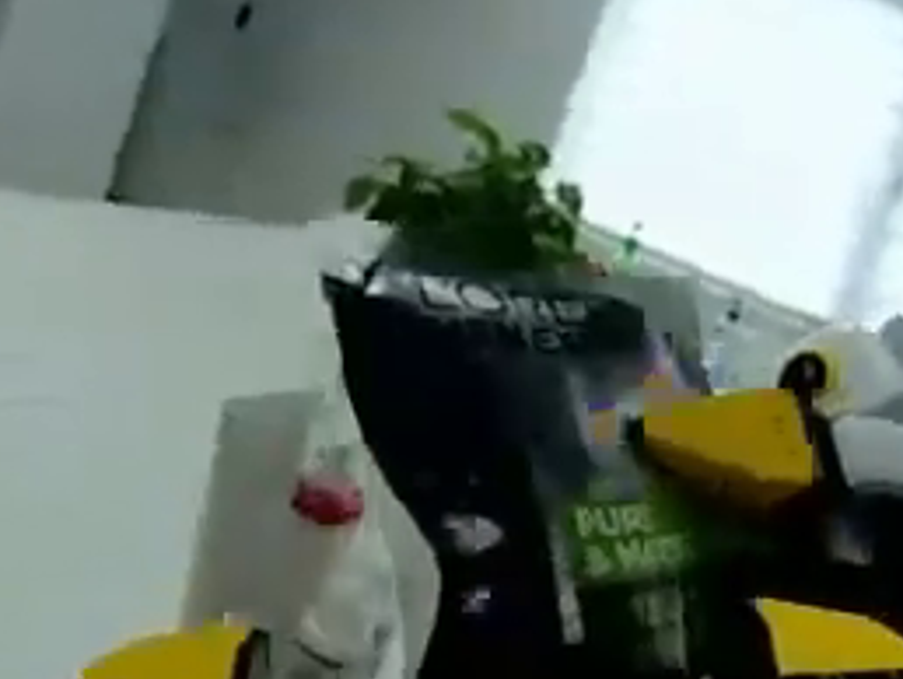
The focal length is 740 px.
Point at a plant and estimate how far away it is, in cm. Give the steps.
Location: (488, 215)
Edges: (387, 160), (575, 245)
Apparent span = sqrt((575 - 387)^2 + (245 - 160)^2) = 206 px
True span ≈ 32.2 cm
Distance from the camera = focal length * true span / apparent span = 740 * 32.2 / 206 = 115.7 cm
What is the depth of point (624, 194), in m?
2.628
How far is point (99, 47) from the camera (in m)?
2.649
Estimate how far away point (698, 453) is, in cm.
16.6
